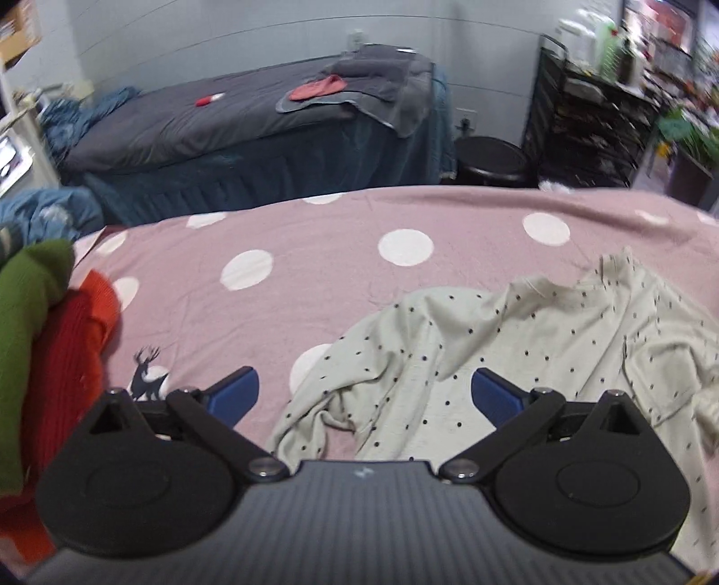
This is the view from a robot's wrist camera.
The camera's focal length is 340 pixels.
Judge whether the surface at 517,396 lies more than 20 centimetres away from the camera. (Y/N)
N
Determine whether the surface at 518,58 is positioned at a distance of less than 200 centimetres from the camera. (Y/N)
Y
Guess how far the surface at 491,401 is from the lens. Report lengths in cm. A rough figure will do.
About 12 centimetres
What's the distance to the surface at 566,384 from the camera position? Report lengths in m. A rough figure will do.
About 0.27 metres
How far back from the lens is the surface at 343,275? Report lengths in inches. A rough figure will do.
About 15 inches
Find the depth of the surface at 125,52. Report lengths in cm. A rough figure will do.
About 118 centimetres
